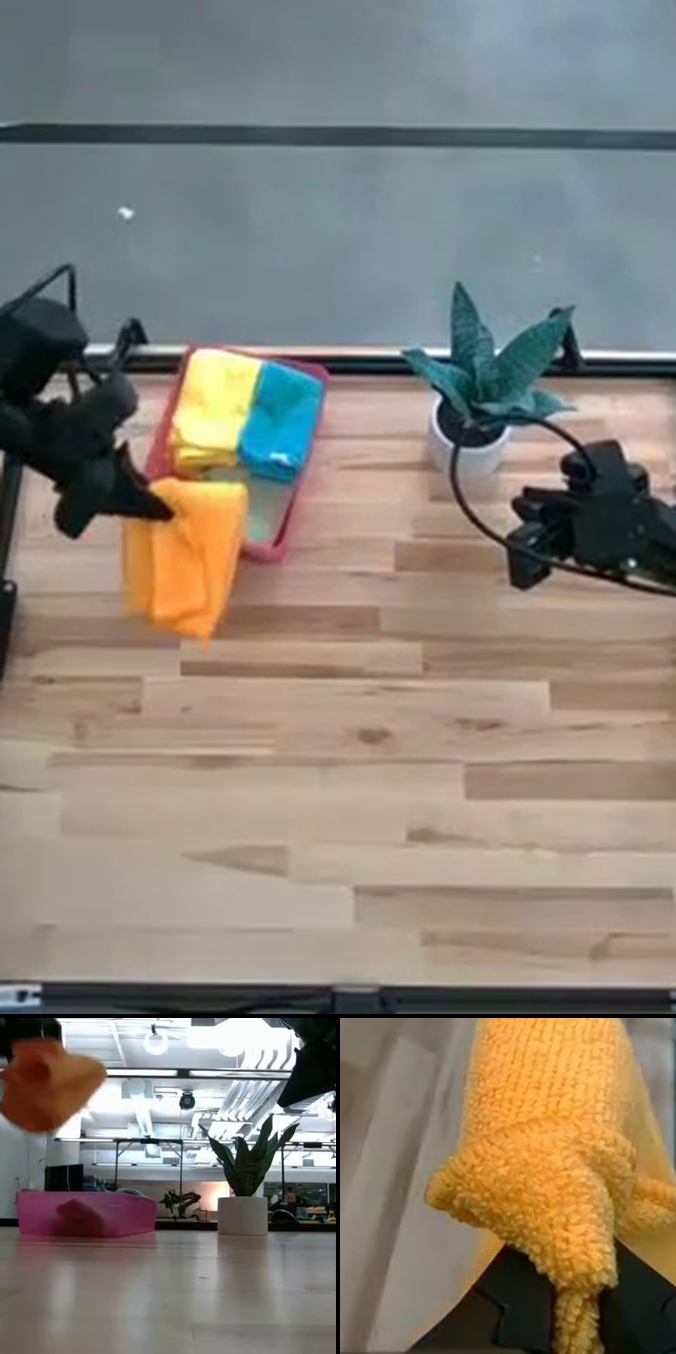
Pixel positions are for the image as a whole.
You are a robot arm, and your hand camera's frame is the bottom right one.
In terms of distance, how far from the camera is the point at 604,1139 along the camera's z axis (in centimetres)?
9.8

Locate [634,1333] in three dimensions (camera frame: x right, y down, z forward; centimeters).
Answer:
(1.5, 1.7, 6.3)

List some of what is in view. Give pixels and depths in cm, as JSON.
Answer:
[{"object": "orange towel", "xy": [566, 1221], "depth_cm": 8.4}]

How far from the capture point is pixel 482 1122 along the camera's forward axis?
0.337ft

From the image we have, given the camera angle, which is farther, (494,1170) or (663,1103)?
(663,1103)

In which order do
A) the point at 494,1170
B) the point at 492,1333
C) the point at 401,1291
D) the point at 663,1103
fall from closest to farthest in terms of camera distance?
1. the point at 492,1333
2. the point at 494,1170
3. the point at 401,1291
4. the point at 663,1103

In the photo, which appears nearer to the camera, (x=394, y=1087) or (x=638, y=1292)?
(x=638, y=1292)

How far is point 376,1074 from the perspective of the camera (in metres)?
0.429

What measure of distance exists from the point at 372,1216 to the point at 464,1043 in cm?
19.5

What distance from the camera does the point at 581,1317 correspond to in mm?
77

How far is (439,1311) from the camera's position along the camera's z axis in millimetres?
403

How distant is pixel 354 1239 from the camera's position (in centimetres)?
37.9

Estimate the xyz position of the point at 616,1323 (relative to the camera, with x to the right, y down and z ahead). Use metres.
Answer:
(0.014, 0.017, 0.068)

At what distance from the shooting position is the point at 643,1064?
2.235 ft

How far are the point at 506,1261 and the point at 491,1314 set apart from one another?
0.058ft

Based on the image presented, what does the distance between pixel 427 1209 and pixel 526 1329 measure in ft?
1.194

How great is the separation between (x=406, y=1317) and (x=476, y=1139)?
31.0 cm

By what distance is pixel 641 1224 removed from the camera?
0.120 m
